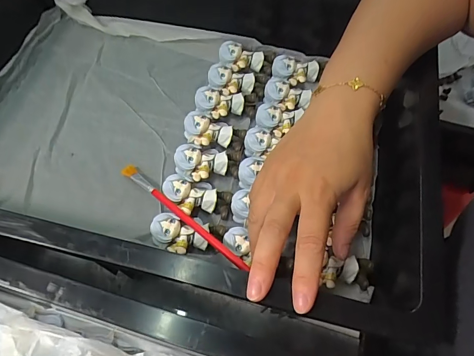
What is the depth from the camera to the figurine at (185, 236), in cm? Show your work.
Edge pixels: (152, 220), (221, 237)
Physical span across the view ≈ 6.1 cm
Apparent span = √((221 − 152)² + (237 − 220)²) = 71 px
Focal length ≈ 360 px
Distance from the camera = focal length × physical span / apparent span = 360 × 6.1 / 71 = 30.9 cm
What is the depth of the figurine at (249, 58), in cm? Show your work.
Edge pixels: (218, 52), (271, 67)
Physical span across the view ≈ 6.3 cm
Apparent span = √((271 − 218)² + (67 − 52)²) = 55 px
Distance from the camera = focal length × physical span / apparent span = 360 × 6.3 / 55 = 41.2 cm
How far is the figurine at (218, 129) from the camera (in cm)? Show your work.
Edge pixels: (187, 115), (243, 138)
Physical span across the view ≈ 6.1 cm
Apparent span = √((243 − 187)² + (138 − 115)²) = 61 px
Distance from the camera = focal length × physical span / apparent span = 360 × 6.1 / 61 = 36.0 cm
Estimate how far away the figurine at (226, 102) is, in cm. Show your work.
Edge pixels: (194, 100), (255, 109)
Physical span across the view ≈ 6.4 cm
Apparent span = √((255 − 194)² + (109 − 100)²) = 62 px
Distance from the camera = focal length × physical span / apparent span = 360 × 6.4 / 62 = 37.2 cm
